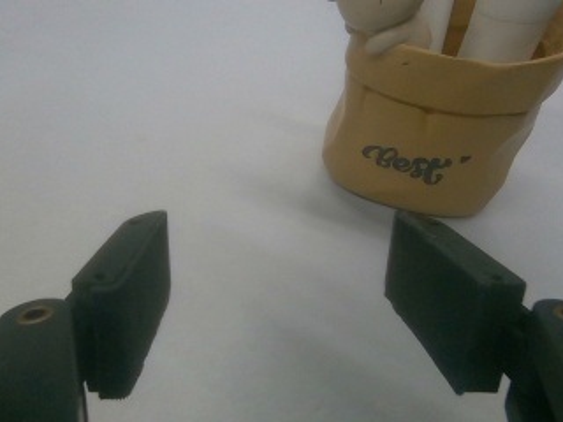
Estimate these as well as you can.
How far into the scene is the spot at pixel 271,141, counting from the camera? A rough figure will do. Roughly 23 centimetres from the viewpoint.
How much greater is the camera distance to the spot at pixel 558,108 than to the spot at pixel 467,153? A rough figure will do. by 9 centimetres
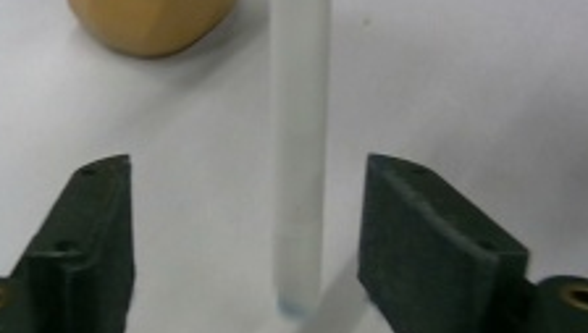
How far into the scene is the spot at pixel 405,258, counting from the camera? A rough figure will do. Roughly 9 centimetres from the viewpoint.
